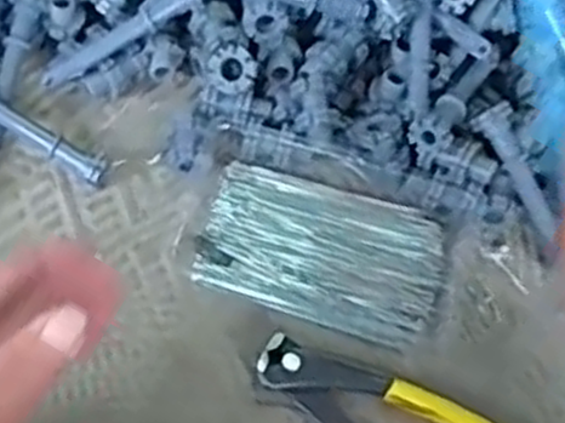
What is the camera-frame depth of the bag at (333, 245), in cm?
49.4
